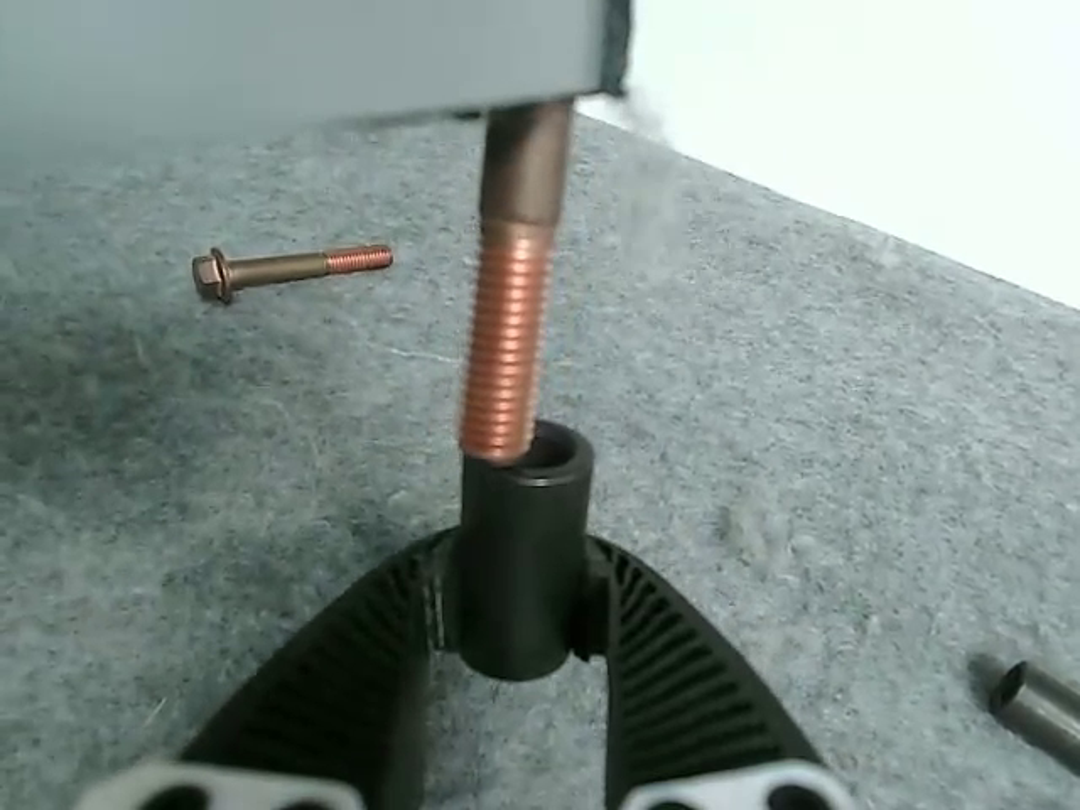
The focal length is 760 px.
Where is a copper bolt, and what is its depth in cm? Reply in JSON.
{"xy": [220, 277], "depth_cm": 27.4}
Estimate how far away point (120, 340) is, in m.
0.258
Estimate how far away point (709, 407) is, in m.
0.288
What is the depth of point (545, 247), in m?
0.087
